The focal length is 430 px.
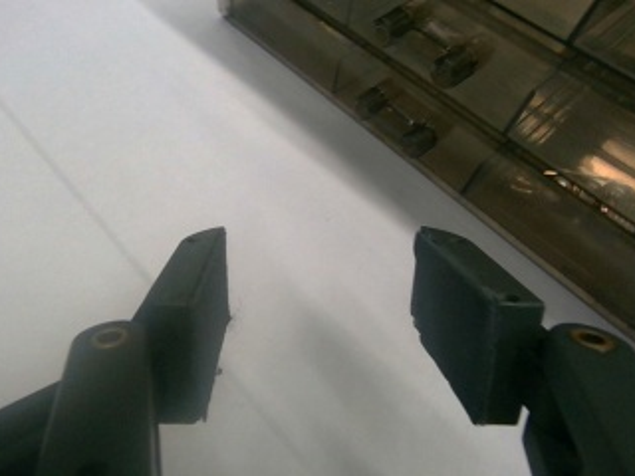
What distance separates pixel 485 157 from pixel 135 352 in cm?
13.3

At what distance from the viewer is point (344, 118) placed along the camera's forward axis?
191 millimetres

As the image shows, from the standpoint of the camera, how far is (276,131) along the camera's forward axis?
0.603ft

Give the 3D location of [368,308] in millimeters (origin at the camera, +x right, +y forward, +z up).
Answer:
(17, 149, -24)

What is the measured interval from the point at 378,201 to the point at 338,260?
3.1 centimetres

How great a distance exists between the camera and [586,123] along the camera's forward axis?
0.125 meters

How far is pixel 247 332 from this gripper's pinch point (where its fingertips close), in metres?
0.044

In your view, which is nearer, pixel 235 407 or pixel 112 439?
pixel 112 439

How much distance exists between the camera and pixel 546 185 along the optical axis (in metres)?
0.144

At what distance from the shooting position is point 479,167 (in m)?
0.158

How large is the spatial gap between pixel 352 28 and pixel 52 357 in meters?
0.155

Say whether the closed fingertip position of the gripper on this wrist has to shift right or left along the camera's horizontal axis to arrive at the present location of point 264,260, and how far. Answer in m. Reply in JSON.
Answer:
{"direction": "left", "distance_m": 0.019}

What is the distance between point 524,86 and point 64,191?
16.3cm

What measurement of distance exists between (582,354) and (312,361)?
8.6 centimetres

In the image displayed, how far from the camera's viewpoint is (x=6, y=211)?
0.501 feet

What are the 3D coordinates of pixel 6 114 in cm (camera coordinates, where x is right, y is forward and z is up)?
(-13.4, 17.5, 5.4)

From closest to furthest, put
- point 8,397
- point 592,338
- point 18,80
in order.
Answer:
point 592,338
point 8,397
point 18,80

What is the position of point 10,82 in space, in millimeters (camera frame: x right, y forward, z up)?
(-139, 184, 71)

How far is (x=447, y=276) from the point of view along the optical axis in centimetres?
8.8

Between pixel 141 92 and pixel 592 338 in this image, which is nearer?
pixel 592 338

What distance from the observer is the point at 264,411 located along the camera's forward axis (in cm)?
13.0

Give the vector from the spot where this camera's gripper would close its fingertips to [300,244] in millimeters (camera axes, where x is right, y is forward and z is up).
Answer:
(-6, 46, 4)

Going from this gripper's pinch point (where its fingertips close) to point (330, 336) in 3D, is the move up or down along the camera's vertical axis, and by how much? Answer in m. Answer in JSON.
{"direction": "down", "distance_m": 0.026}

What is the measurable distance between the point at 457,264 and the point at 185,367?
53 millimetres

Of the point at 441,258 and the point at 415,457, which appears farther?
the point at 415,457

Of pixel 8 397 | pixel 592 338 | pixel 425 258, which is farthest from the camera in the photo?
pixel 8 397

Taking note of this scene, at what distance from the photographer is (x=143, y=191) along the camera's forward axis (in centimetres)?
16.3
